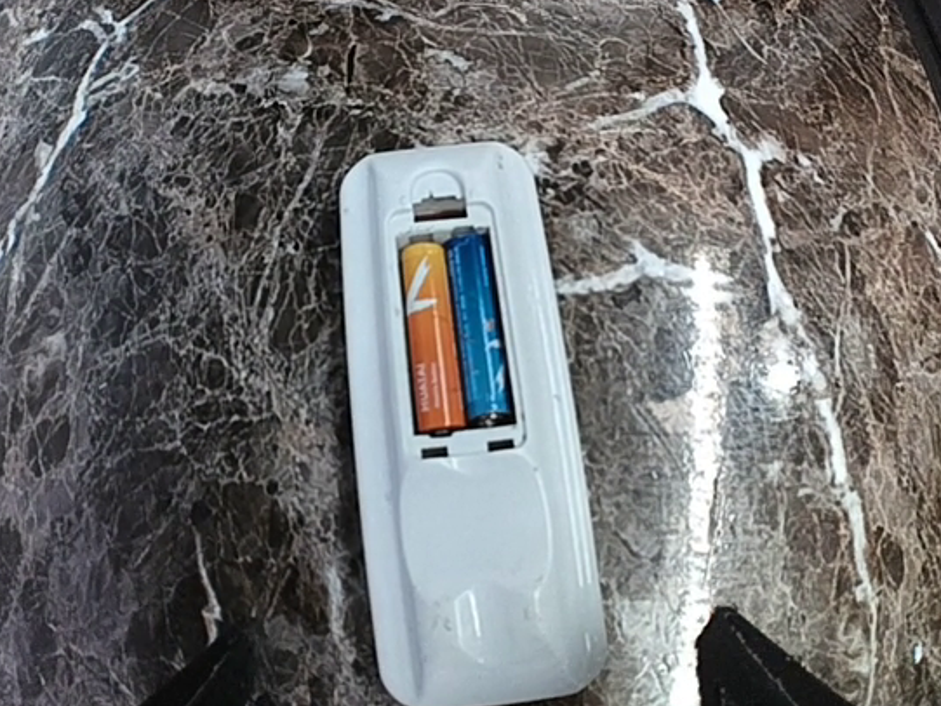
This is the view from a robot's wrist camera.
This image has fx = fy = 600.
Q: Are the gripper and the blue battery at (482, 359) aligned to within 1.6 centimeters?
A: no
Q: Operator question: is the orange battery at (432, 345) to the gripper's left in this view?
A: yes
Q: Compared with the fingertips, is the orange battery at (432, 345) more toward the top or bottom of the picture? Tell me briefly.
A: The orange battery at (432, 345) is nearer the top of the picture than the fingertips.
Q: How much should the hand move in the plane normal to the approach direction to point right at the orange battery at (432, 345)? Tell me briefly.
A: Shift 1.2 centimeters to the left and 3.3 centimeters up.
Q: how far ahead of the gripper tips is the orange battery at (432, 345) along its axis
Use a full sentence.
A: Measured along the approach axis, the fingertips are short of the orange battery at (432, 345) by 5.3 centimeters.
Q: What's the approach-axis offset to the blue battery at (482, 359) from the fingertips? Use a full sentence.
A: Along the tool axis, the blue battery at (482, 359) sits beyond the tool tip by 5.1 centimeters.
